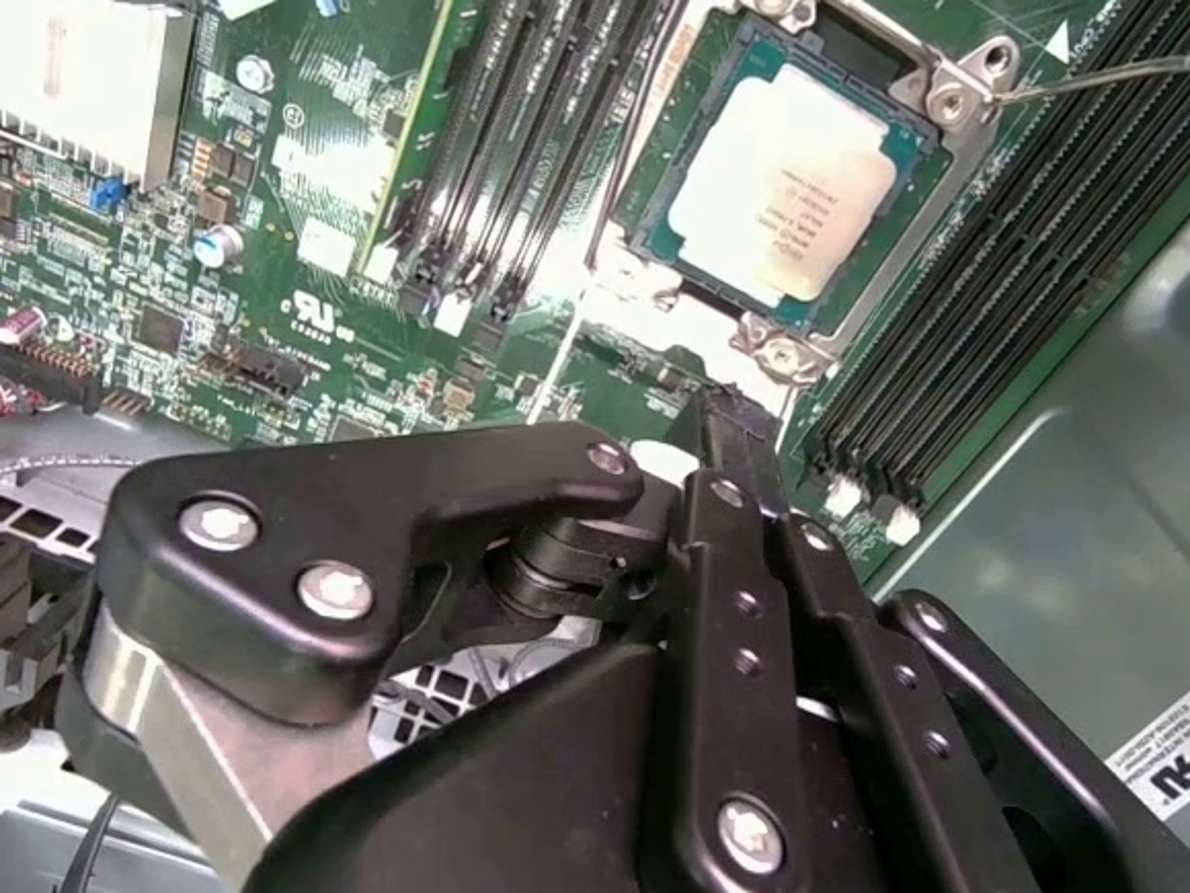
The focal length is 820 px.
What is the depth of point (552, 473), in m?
0.11
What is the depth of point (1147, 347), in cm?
19.4
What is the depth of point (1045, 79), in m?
0.18
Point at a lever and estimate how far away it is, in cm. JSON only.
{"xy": [1168, 66], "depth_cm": 17.3}
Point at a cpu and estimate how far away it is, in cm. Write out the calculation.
Position in the image: (805, 183)
Edges: (727, 282), (839, 93)
Size in the image = sqrt((839 - 727)^2 + (282 - 93)^2) = 220 px
Actual size: about 4.9 cm
Distance = focal length * actual size / size in the image = 820 * 4.9 / 220 = 18.3 cm
